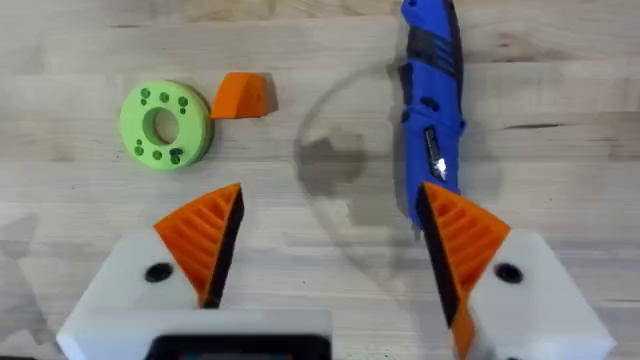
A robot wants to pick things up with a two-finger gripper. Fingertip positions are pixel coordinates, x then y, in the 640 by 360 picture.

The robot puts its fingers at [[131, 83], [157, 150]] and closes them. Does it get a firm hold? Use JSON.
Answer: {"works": false, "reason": "finger_hits_object"}

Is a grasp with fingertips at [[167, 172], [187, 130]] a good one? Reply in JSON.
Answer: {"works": false, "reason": "finger_hits_object"}

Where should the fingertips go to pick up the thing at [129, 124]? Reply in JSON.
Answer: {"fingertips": [[173, 126], [181, 176]]}

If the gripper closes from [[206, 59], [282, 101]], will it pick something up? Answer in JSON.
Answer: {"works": false, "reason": "slips"}

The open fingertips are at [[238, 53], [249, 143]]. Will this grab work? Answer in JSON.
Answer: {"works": true}

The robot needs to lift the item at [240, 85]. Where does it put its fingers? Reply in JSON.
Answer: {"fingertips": [[234, 139], [236, 57]]}

